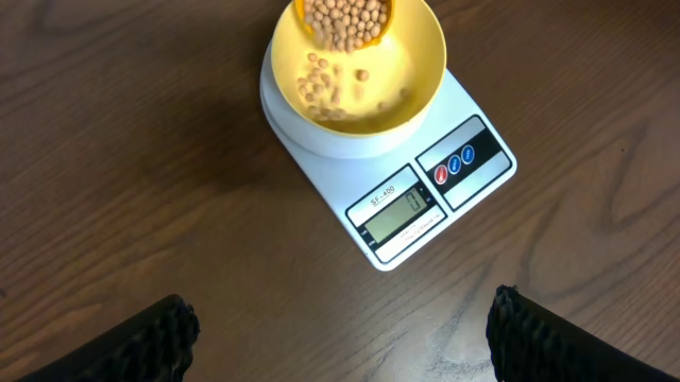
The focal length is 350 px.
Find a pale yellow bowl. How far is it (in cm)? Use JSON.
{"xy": [405, 63], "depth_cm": 27.7}
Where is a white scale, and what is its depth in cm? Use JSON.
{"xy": [397, 194], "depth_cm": 28.3}
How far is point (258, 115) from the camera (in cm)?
31.3
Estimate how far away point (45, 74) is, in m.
0.317
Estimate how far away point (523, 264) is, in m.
0.296
